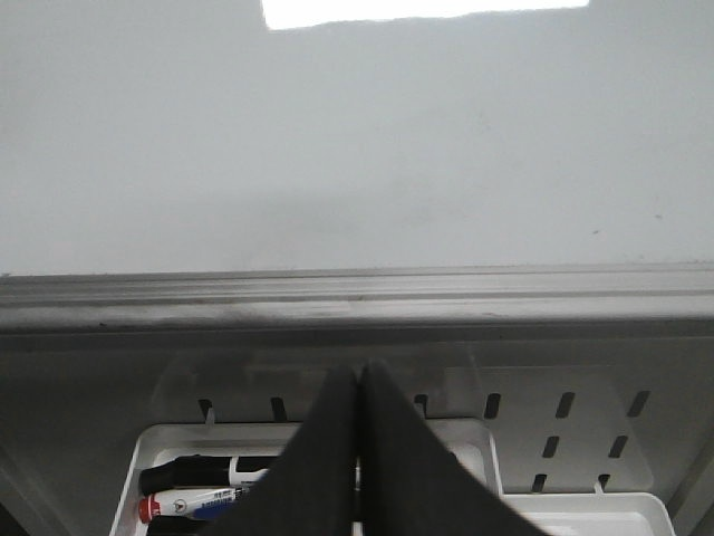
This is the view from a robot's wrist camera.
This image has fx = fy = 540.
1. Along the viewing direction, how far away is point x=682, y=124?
0.194 meters
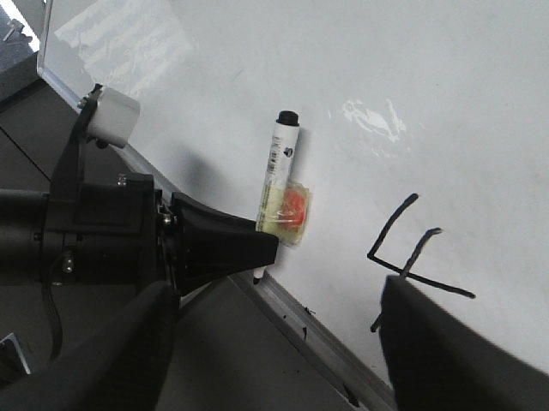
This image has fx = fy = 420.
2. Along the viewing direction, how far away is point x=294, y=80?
0.298 meters
